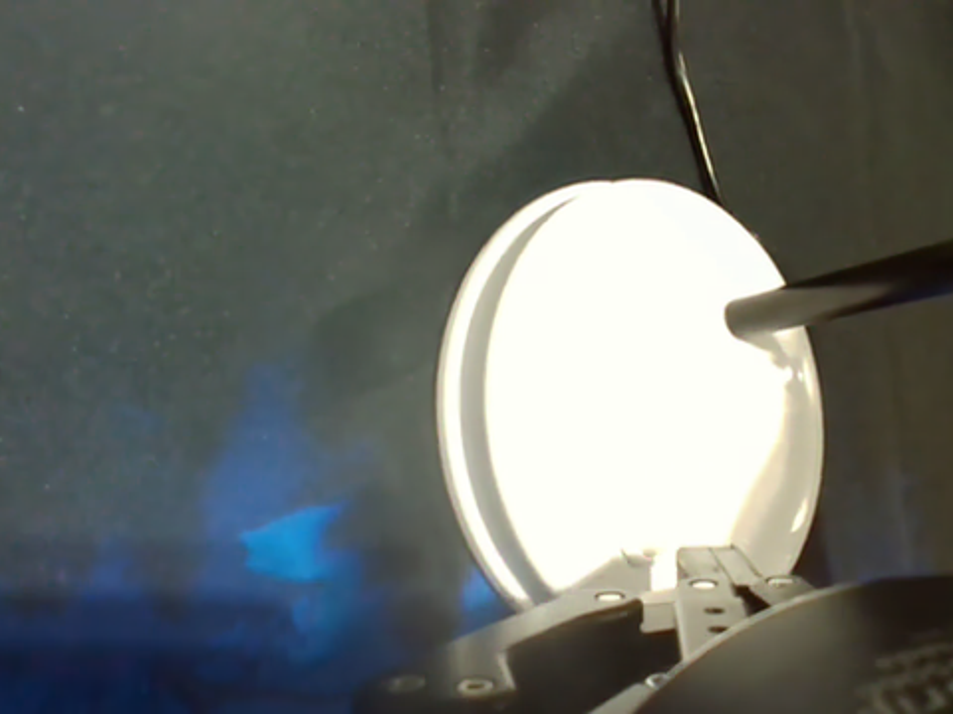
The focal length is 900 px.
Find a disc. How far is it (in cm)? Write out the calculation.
Location: (618, 387)
Endpoints: (597, 180), (647, 560)
Size in the image = √((647 - 597)² + (560 - 180)²) = 383 px
True size ≈ 10.9 cm
Depth = focal length × true size / size in the image = 900 × 10.9 / 383 = 25.6 cm
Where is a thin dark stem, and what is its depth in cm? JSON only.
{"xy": [946, 268], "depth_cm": 22.0}
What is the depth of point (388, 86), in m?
0.241
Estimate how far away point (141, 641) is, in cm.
18.6
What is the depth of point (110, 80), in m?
0.196
